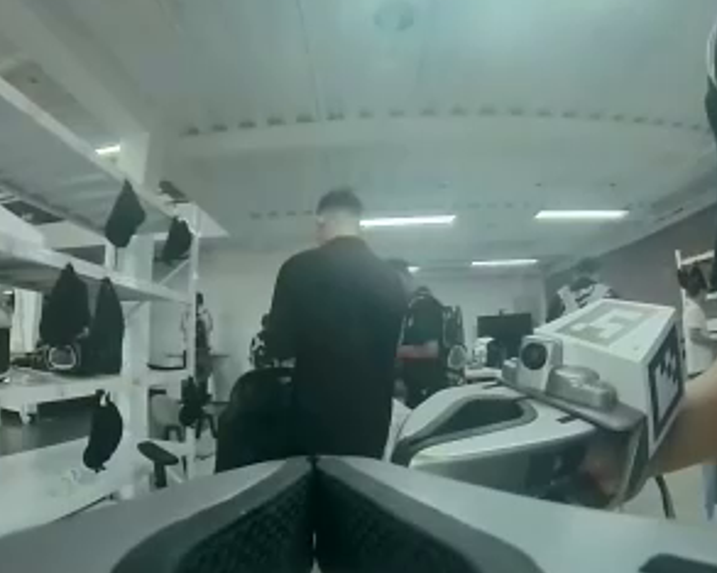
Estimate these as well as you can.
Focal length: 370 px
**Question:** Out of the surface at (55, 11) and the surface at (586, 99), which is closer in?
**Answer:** surface at (55, 11)

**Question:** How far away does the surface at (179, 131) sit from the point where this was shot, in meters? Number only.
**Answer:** 2.78

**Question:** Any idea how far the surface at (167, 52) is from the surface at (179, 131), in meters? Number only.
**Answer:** 0.93

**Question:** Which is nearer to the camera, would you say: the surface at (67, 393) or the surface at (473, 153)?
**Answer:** surface at (67, 393)

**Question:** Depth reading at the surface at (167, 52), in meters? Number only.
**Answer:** 1.92

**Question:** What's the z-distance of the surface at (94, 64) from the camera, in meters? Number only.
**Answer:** 1.72

